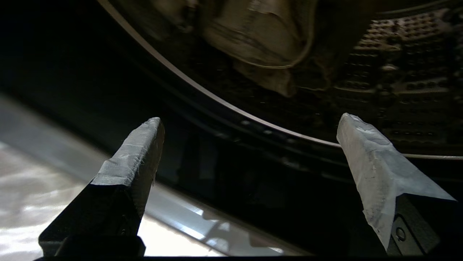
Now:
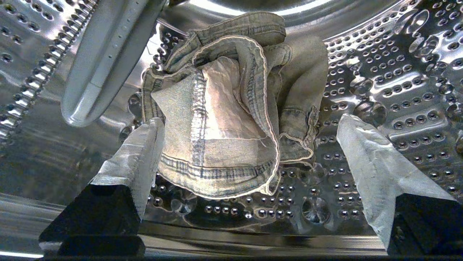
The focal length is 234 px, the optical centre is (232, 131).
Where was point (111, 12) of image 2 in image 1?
out of view
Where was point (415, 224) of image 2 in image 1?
on the gripper
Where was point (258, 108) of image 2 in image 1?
[308, 6]
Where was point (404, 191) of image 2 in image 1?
on the gripper
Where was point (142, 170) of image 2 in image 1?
on the gripper
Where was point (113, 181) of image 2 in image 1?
on the gripper
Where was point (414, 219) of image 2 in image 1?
on the gripper
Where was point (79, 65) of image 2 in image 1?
out of view
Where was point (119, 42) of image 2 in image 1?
out of view
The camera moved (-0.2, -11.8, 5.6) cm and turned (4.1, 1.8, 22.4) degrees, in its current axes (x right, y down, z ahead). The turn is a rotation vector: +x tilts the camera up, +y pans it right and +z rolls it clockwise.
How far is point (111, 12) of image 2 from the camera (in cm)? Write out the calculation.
Match in image 1: out of view, so can't triangulate
Depth ≈ 28.7 cm
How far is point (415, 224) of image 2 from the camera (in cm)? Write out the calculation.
Match in image 1: it moves with the camera, so can't triangulate
Depth ≈ 6.5 cm
